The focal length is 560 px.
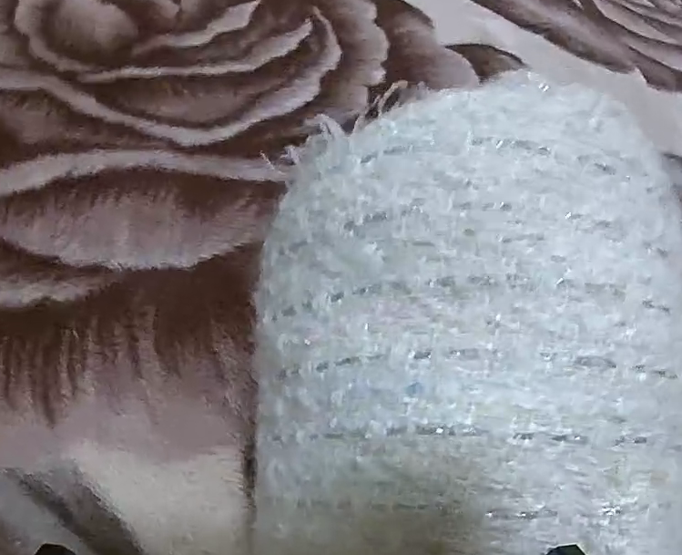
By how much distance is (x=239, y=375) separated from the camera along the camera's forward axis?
21.8 centimetres

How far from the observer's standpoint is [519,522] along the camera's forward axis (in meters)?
0.106

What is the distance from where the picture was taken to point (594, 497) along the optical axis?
0.364 feet

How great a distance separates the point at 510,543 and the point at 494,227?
74mm

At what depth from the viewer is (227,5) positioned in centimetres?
33.6

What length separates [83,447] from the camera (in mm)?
189

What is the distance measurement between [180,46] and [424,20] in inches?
6.74

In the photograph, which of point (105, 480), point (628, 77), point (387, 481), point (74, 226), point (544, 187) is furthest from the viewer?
point (628, 77)

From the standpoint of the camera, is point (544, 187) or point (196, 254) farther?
point (196, 254)

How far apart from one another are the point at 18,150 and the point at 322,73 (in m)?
0.174

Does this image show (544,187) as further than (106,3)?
No

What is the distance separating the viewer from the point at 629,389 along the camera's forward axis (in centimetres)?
12.3

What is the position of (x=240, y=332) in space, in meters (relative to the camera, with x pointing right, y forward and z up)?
(-0.041, 0.227, -0.022)

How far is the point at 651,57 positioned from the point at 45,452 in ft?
1.801

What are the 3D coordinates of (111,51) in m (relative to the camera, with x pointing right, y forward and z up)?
(-0.130, 0.295, 0.140)

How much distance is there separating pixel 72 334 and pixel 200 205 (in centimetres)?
8.4

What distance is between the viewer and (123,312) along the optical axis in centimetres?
22.0

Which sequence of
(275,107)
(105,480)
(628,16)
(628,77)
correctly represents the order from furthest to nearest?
1. (628,16)
2. (628,77)
3. (275,107)
4. (105,480)

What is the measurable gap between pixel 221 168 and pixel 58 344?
4.50 inches

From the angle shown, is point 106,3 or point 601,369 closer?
point 601,369

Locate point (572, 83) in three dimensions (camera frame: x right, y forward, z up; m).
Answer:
(0.169, 0.374, 0.149)

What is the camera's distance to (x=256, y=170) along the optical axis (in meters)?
0.271

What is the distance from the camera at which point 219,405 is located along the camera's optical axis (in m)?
0.209
